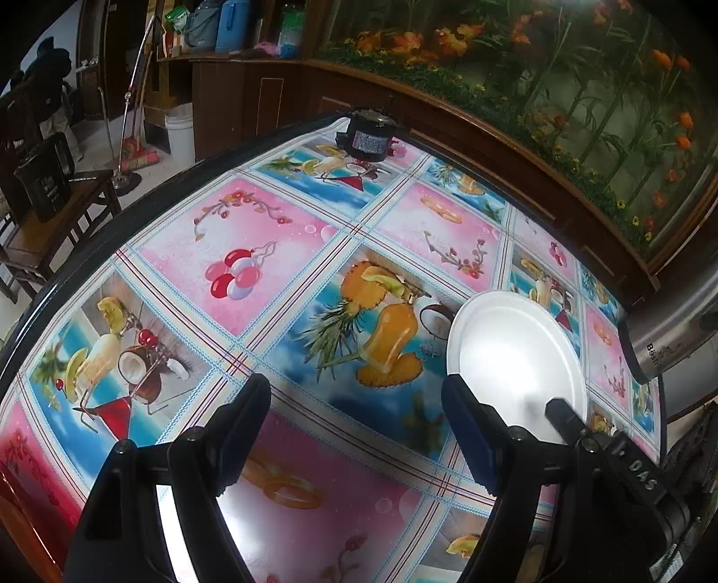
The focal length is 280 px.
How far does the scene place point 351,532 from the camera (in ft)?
0.366

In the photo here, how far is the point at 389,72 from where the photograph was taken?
30.46 inches

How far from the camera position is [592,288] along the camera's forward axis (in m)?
0.319

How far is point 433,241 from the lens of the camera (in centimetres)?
25.3

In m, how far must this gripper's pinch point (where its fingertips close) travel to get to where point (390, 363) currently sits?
0.049

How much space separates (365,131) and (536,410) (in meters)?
0.331

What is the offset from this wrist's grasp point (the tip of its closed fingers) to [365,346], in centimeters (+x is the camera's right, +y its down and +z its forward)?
(0.7, -0.7, 4.6)

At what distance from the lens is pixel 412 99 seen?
79.9cm

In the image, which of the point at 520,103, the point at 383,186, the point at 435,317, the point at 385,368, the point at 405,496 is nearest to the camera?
the point at 405,496

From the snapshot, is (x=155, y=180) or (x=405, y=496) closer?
(x=405, y=496)

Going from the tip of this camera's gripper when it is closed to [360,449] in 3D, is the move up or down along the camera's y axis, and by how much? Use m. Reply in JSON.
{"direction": "down", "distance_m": 0.047}

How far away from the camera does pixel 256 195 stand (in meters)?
0.230

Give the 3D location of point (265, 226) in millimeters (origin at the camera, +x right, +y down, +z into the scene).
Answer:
(-74, -63, 212)

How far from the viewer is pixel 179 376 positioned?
13.4 centimetres

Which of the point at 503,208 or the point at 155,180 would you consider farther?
the point at 155,180

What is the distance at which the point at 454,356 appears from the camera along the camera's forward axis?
0.138 meters

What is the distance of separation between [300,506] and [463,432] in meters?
0.096

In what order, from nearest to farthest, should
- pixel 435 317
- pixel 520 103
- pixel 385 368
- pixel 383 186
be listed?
1. pixel 385 368
2. pixel 435 317
3. pixel 383 186
4. pixel 520 103

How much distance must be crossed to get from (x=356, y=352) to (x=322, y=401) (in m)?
0.039

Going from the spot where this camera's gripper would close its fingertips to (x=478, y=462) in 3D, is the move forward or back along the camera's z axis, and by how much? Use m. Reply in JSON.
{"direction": "back", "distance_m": 0.059}

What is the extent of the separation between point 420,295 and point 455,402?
0.411 ft

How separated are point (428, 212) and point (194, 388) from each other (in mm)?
268

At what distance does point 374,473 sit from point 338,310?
108 millimetres

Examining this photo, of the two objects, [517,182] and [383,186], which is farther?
[517,182]

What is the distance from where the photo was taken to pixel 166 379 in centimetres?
13.1

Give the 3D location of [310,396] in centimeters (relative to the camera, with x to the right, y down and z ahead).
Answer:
(-2.6, 5.3, 15.1)

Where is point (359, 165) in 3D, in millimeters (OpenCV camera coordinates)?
(5, -165, 302)
